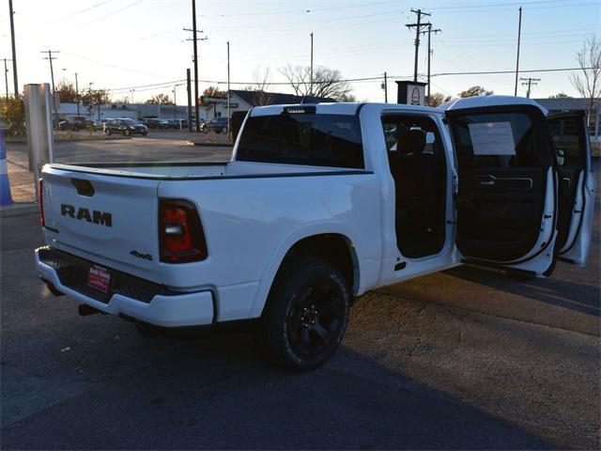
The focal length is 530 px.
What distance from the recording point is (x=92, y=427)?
306cm

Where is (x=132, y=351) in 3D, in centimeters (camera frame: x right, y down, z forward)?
(-131, 99, 413)

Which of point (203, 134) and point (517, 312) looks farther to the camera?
point (203, 134)

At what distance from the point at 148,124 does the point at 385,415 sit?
8017 centimetres

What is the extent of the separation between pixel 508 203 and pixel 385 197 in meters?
1.37

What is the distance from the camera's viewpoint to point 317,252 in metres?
4.06

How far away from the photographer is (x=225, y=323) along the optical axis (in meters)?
3.23

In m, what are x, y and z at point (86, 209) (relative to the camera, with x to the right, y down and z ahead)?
(-1.44, -0.11, 3.55)

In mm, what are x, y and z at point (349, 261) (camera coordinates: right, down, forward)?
(387, 284, 4152)

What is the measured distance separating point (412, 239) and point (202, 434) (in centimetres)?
295

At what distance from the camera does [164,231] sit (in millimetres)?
2990

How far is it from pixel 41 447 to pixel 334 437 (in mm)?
1600

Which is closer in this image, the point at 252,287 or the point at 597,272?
the point at 252,287

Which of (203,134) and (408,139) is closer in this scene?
(408,139)

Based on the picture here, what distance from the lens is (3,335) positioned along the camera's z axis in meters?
4.41

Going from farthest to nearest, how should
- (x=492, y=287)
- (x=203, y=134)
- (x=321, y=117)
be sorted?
(x=203, y=134), (x=492, y=287), (x=321, y=117)

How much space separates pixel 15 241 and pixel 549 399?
303 inches

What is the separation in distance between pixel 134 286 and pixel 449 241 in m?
3.08

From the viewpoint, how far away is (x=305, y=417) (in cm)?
318

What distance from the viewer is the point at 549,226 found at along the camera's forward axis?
4672 mm

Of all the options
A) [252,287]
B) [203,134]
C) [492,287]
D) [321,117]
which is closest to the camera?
[252,287]

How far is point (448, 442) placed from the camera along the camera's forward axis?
296 centimetres

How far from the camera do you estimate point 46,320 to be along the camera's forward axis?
15.6 ft
